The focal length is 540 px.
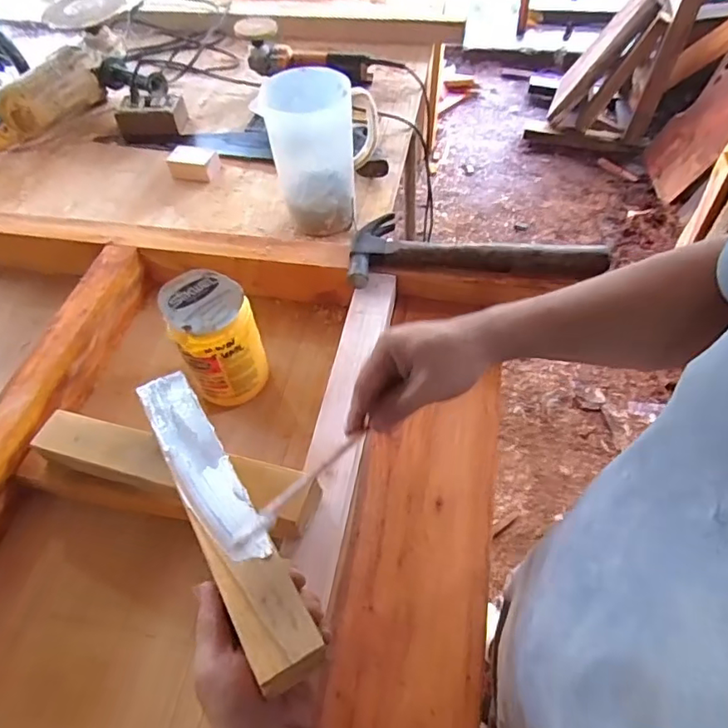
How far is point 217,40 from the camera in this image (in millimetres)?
1272

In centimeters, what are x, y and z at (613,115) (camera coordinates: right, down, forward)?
(109.5, -108.8, 238.5)

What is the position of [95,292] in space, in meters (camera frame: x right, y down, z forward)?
(-0.354, -0.094, 0.719)

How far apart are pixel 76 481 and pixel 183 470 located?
0.663 feet

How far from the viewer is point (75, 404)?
2.302 feet

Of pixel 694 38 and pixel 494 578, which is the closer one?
pixel 494 578

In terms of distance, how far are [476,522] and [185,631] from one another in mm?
316

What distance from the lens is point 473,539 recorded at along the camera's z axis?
55.7cm

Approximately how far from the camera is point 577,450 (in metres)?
1.568

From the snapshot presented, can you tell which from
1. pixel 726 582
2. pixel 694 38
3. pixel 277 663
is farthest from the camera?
pixel 694 38

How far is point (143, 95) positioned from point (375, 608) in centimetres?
103.6

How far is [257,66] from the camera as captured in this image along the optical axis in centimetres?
112.8

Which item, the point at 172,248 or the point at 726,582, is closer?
the point at 726,582

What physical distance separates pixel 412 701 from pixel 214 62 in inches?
51.44

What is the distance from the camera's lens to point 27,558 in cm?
58.5

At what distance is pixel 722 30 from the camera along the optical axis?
2.155 meters

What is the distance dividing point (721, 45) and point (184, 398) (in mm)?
2620

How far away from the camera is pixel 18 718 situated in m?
0.495

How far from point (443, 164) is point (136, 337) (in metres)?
1.906

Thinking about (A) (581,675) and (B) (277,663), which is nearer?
(A) (581,675)

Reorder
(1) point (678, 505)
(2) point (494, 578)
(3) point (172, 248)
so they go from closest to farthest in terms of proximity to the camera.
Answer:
(1) point (678, 505) < (3) point (172, 248) < (2) point (494, 578)

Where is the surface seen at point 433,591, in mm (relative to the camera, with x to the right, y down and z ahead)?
(67, 220, 527)

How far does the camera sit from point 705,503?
23.8 cm
